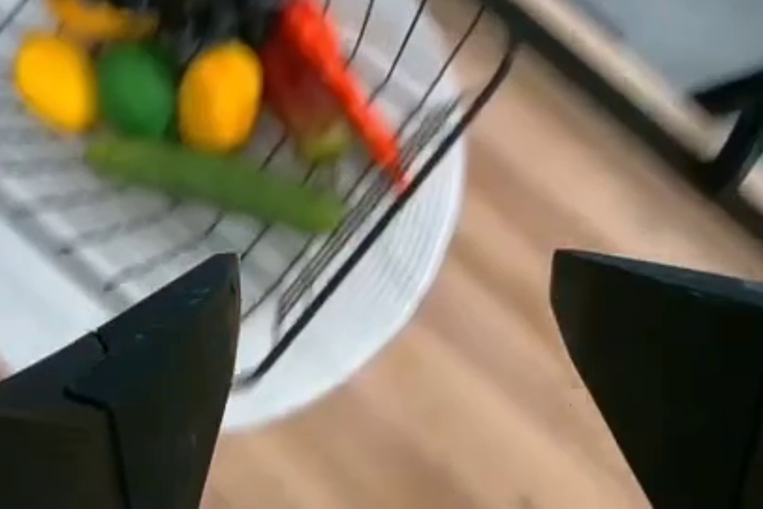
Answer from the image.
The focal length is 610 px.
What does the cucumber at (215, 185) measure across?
3.2 cm
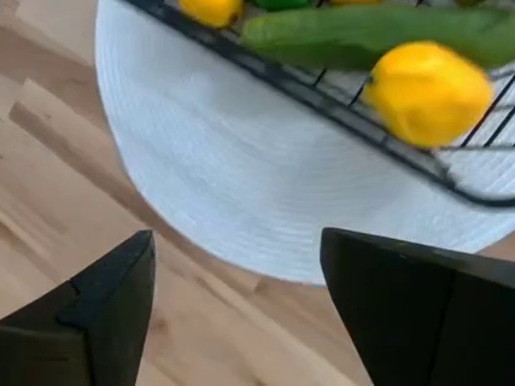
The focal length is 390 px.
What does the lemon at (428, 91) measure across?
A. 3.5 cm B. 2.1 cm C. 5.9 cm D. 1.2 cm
C
